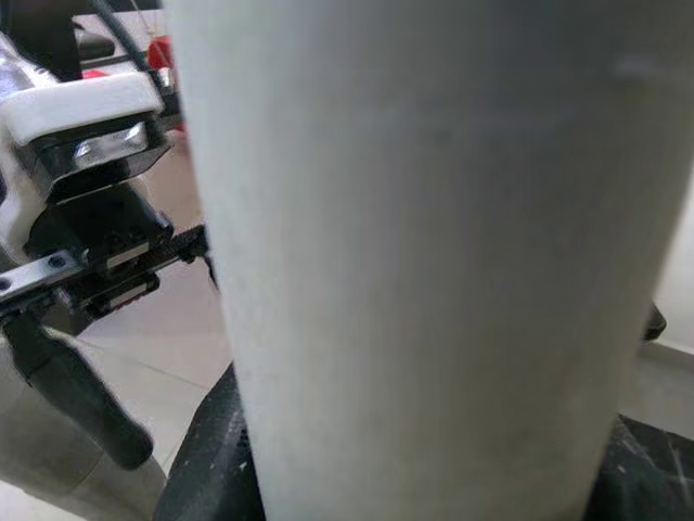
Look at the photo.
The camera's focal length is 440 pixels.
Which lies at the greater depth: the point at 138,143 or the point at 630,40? The point at 138,143
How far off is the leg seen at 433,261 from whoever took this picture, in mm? Approximately 52 mm
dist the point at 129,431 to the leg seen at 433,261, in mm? Approximately 148 mm
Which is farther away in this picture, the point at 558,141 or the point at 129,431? The point at 129,431
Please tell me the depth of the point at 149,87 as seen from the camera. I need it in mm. Approximately 140 mm
